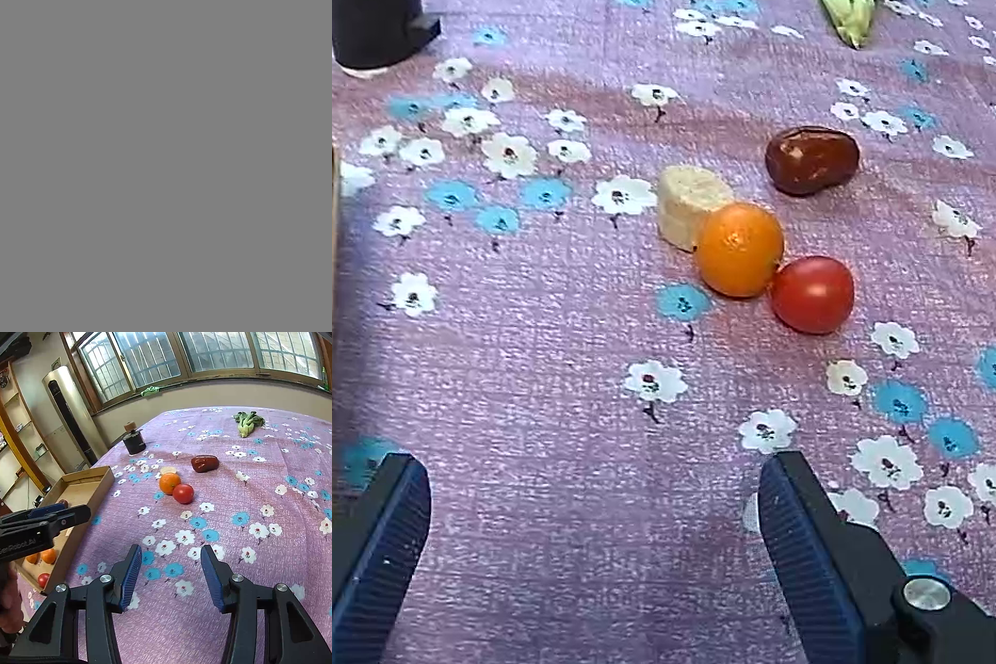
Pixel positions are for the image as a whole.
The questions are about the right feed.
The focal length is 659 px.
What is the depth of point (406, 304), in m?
0.25
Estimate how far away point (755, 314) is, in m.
0.25
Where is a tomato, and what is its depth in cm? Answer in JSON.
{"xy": [813, 294], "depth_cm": 23.6}
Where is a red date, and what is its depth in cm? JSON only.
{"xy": [813, 159], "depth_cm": 27.9}
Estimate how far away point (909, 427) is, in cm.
22.5
